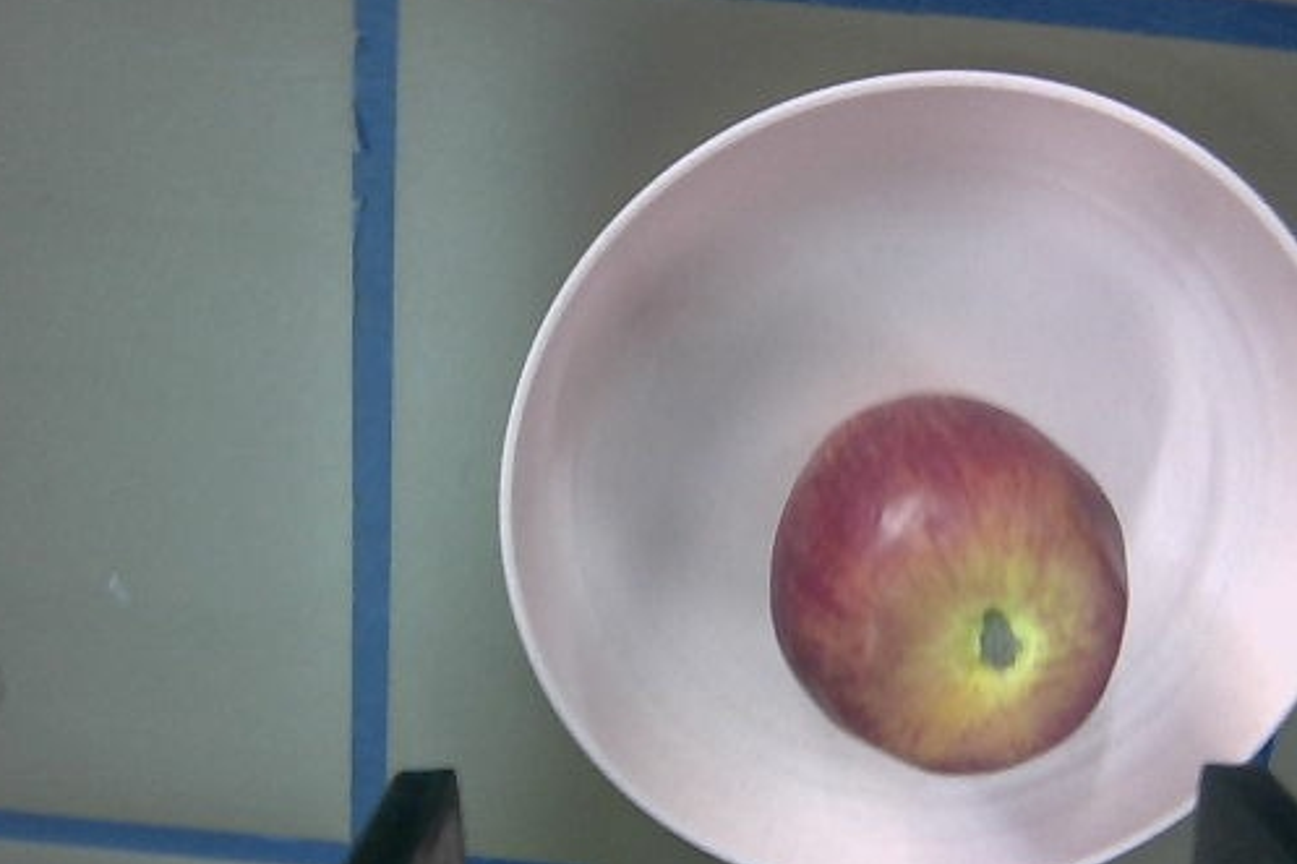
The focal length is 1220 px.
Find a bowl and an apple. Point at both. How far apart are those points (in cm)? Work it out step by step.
Bowl: at (1008, 241), depth ≈ 27.4 cm
Apple: at (951, 554), depth ≈ 22.9 cm
Gap across the image ≈ 7.1 cm
Depth gap = 27.4 − 22.9 = 4.5 cm
Distance = √(gap across the image² + depth gap²) = √(7.1² + 4.5²) = 8.4 cm
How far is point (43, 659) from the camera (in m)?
0.325
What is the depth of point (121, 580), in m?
0.317
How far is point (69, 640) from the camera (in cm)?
32.3
